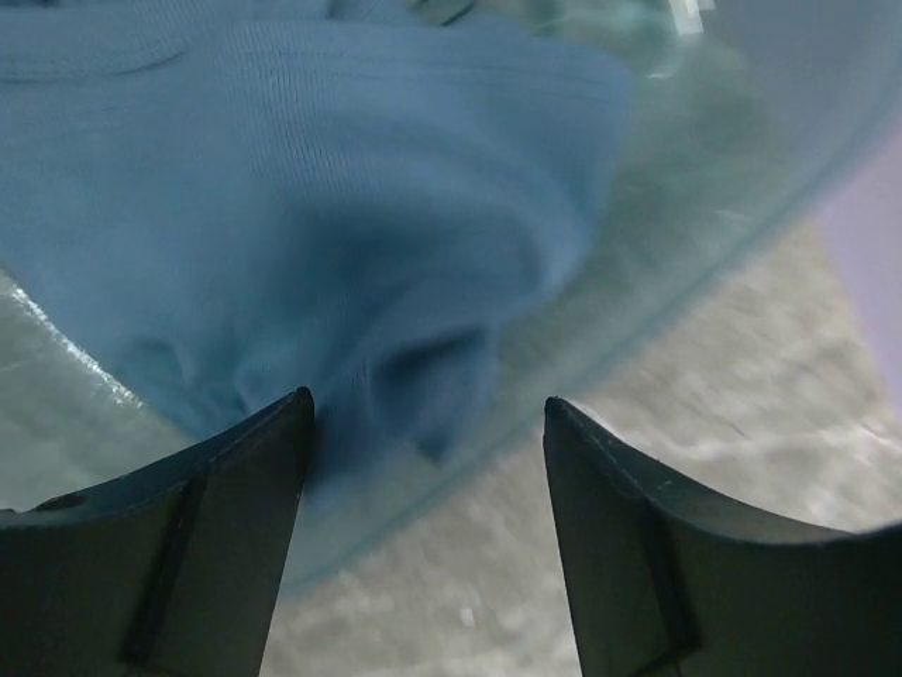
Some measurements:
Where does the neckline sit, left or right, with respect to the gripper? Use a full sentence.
To grasp the neckline, the jaws have to slide left.
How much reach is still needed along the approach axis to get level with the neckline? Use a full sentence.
In the pointing direction, the distance still to close between the jaws and the neckline is 3.6in.
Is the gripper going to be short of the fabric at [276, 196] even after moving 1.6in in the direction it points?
Yes
